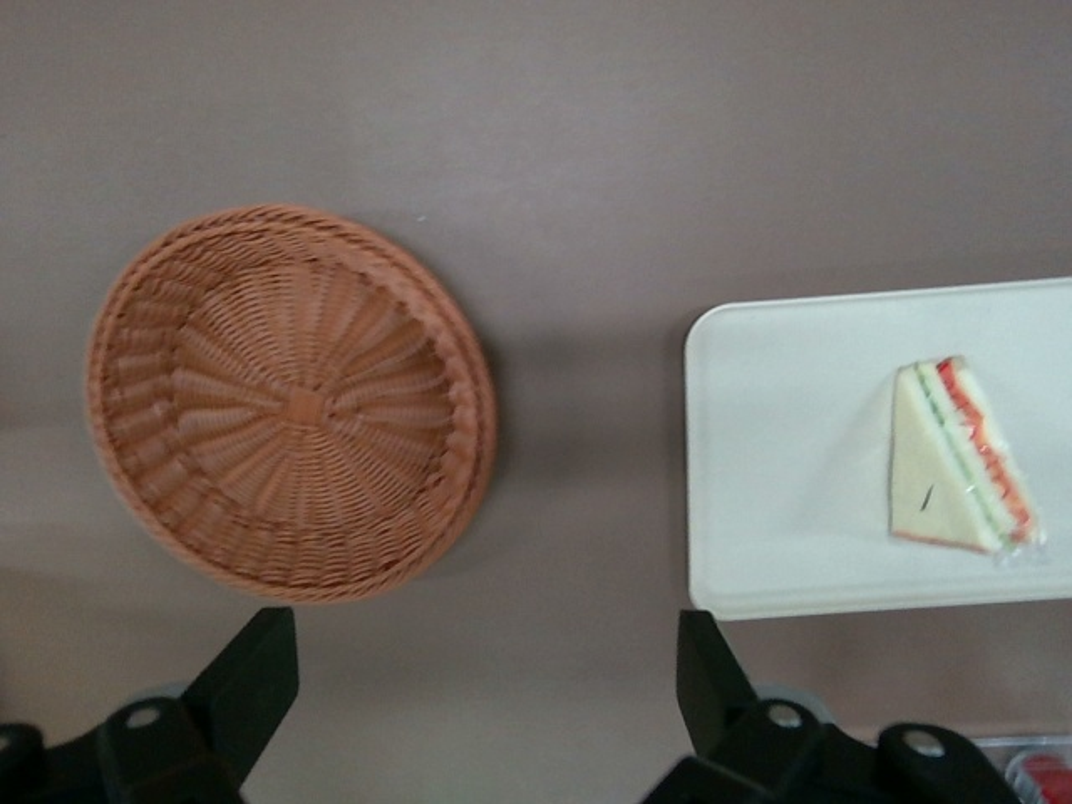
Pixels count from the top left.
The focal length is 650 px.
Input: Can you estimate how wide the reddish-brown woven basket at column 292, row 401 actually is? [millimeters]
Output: 287 mm
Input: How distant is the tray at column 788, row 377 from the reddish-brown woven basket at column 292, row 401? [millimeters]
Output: 380 mm
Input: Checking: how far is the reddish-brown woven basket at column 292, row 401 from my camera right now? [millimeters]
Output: 494 mm
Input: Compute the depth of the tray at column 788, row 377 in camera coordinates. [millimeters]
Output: 498 mm
